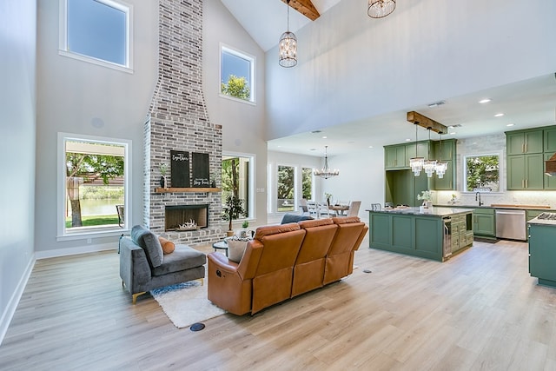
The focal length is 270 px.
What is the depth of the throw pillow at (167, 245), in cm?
381.8
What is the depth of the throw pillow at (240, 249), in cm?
307.2
